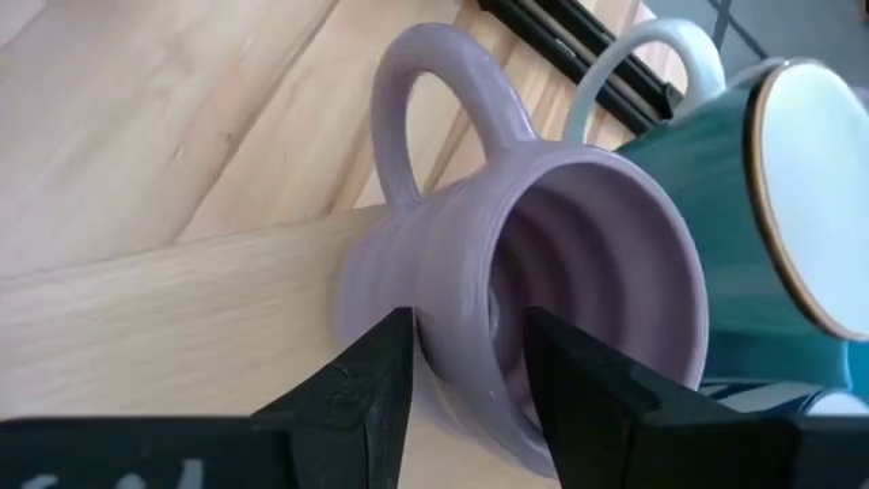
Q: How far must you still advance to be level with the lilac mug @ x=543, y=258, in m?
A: 0.04
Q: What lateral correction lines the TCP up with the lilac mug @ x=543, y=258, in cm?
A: right 3
